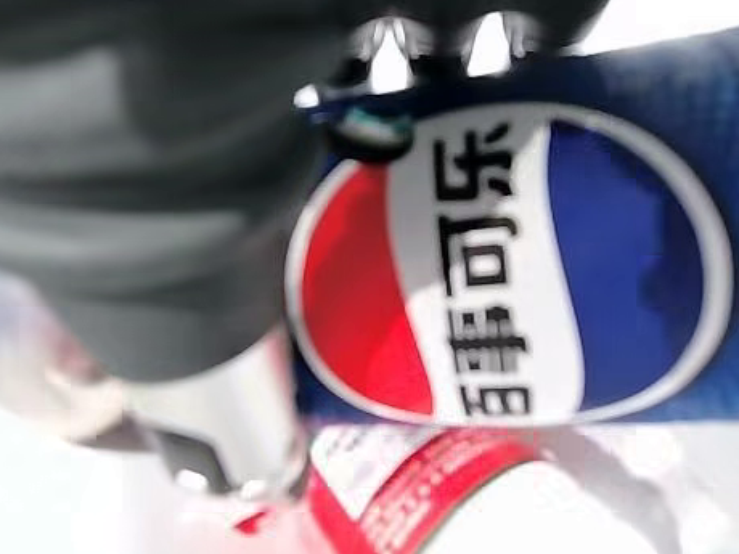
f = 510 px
From where the picture was taken, the surface at (661, 317) is about 2.8 inches away.
The surface at (183, 413) appears at a camera distance of 3.0 inches.
Looking through the camera, the surface at (651, 338) is about 2.8 inches away.
